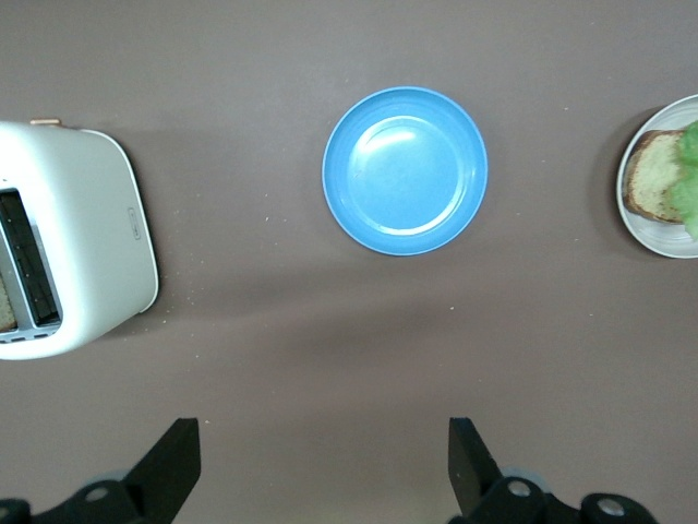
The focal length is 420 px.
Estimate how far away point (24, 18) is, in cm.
48.7
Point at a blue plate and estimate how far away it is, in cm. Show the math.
Position in the image: (406, 155)
Edges: (405, 87), (405, 254)
Span in pixels = 254 - 87 = 167 px
Actual span ≈ 19.9 cm
Depth = focal length × actual span / span in pixels = 420 × 19.9 / 167 = 50.0 cm
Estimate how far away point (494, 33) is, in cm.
49.9
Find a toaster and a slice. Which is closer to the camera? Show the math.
Toaster: at (79, 270), depth ≈ 39.6 cm
Slice: at (652, 169), depth ≈ 51.3 cm
Depths: 39.6 < 51.3
Answer: toaster
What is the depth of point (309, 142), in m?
0.522
